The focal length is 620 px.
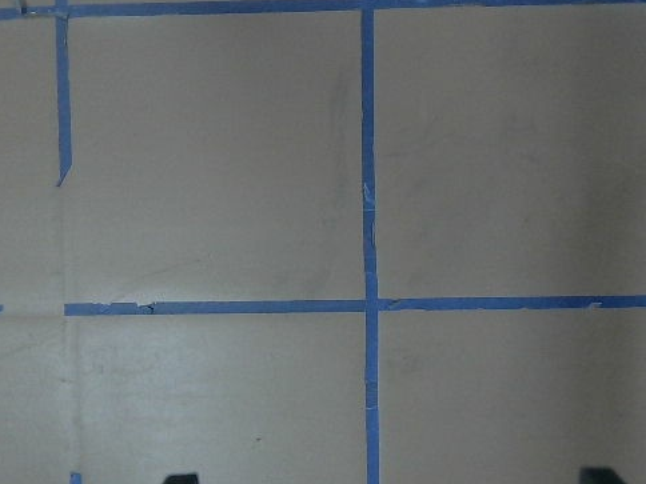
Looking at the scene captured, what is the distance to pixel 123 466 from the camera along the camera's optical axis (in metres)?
0.514

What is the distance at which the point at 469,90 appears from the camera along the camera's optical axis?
490 millimetres

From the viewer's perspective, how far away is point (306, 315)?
0.502 metres

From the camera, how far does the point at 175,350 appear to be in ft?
1.670

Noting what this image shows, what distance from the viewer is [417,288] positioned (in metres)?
0.497

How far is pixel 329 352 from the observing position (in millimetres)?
502

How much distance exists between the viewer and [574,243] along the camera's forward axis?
489 millimetres

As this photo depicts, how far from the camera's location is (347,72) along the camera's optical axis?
1.623ft

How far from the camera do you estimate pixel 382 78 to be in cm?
49.3

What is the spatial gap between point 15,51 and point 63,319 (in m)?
0.219

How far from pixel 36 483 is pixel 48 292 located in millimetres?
161

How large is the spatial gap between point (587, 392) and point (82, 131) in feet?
1.506

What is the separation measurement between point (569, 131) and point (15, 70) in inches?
17.48

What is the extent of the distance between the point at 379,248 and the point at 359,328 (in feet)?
0.220

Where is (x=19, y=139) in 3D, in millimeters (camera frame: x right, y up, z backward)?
(-245, 83, -510)

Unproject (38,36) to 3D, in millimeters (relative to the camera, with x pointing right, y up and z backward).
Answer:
(-228, 164, -507)

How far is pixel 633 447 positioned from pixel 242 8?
1.548 feet

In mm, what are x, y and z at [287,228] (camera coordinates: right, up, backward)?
(-28, 11, -501)
